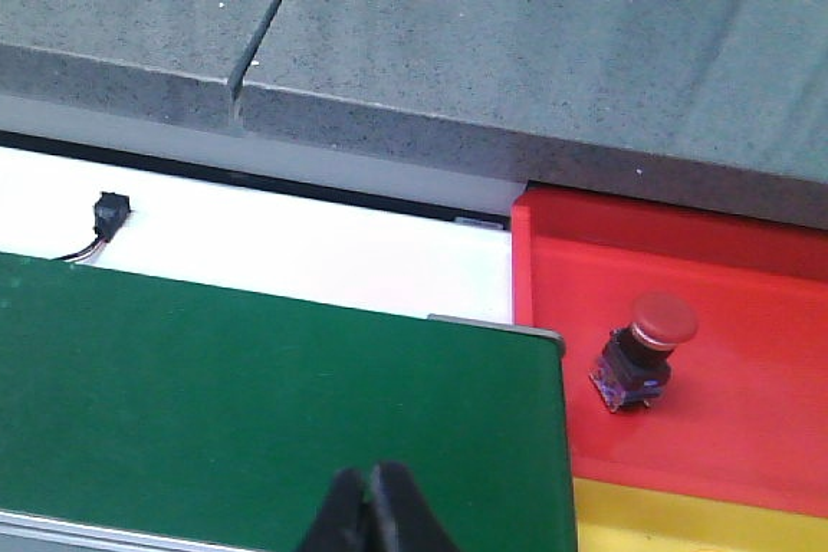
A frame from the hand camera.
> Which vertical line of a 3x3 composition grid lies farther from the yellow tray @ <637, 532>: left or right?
left
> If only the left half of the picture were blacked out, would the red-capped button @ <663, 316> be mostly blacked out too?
no
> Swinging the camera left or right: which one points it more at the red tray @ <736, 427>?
right
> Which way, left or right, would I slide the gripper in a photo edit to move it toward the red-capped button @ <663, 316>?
right
